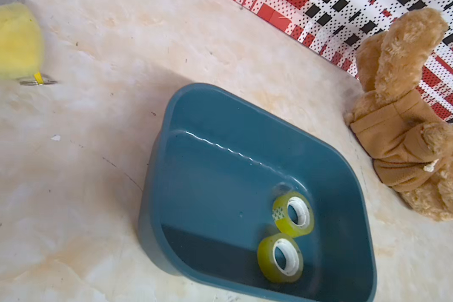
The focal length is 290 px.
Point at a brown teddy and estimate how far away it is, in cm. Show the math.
Pixel: (426, 162)
Endpoints: (385, 32), (437, 220)
Size in pixels = √((437 − 385)² + (220 − 32)²) = 195 px
Actual size ≈ 28.2 cm
Distance = focal length × actual size ÷ size in pixels = 290 × 28.2 ÷ 195 = 41.9 cm
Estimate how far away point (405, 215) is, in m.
0.488
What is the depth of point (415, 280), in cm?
43.5
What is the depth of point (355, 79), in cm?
59.2
